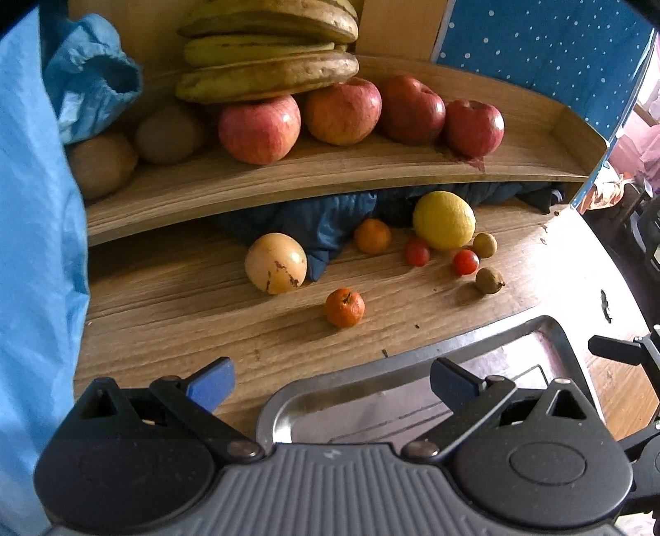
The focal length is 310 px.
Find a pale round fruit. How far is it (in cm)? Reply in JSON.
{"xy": [275, 268], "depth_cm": 21.3}
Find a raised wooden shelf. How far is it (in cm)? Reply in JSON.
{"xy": [372, 164], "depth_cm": 24.1}
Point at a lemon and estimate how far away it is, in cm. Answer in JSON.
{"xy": [444, 221], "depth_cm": 25.3}
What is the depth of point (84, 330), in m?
0.194
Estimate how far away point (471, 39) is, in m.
0.228
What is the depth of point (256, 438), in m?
0.170
